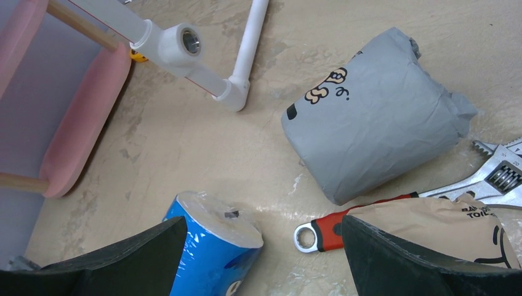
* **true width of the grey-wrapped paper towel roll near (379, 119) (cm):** 11.5
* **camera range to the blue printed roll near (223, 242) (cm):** 24.6
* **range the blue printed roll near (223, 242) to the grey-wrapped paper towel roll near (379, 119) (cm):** 17.0
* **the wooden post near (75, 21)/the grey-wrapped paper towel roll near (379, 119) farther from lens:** wooden post
